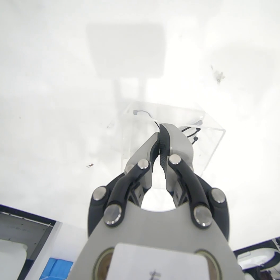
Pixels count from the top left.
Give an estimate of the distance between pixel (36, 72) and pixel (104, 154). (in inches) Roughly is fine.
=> 4 in
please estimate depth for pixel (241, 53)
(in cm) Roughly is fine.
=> 9 cm
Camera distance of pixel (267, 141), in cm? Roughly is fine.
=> 14 cm
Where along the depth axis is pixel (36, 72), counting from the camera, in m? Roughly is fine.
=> 0.13 m
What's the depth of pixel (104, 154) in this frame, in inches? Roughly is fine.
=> 7 in
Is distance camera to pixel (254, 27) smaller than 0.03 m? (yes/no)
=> no
